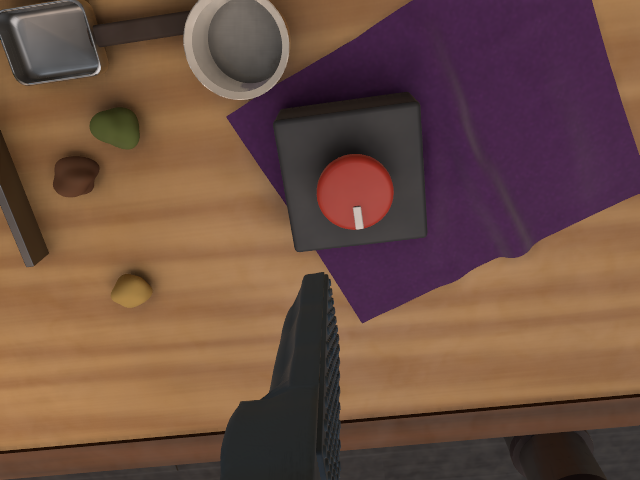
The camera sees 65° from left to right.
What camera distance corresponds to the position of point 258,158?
439 millimetres

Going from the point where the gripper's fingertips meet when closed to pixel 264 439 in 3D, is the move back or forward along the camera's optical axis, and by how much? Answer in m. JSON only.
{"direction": "back", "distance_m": 0.087}

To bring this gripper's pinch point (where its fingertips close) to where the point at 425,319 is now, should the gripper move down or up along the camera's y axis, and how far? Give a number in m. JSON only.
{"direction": "down", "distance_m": 0.051}

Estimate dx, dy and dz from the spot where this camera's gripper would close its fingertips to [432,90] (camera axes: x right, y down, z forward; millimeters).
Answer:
(84, -148, 203)

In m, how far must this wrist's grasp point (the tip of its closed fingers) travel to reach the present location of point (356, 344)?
0.329

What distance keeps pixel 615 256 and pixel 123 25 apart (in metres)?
0.470

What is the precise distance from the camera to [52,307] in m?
0.509

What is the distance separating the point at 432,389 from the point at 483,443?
1267 millimetres

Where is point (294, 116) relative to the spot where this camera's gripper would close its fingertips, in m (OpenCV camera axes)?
(-0.025, -0.121, 0.177)

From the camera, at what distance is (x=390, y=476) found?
5.581 ft

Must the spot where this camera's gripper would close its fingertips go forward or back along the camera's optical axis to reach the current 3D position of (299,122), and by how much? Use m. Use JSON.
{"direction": "forward", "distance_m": 0.171}

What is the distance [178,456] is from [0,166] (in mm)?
364

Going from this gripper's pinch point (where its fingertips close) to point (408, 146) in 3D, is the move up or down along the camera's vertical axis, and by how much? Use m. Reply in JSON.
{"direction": "up", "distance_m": 0.098}

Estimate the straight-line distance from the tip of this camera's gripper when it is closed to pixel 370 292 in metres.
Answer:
0.295

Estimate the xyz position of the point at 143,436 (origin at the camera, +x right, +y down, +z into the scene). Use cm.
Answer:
(-20.2, 22.5, 57.7)

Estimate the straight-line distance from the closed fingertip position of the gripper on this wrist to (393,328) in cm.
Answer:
32.2

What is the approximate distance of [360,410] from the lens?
1.820 feet

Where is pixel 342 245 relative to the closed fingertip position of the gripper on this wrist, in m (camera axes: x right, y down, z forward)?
(0.012, -0.024, 0.212)

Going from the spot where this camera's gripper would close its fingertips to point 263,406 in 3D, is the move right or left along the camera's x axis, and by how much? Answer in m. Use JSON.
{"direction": "left", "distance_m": 0.020}

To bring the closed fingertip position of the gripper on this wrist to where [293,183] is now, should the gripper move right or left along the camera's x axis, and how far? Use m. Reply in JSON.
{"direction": "left", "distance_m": 0.027}
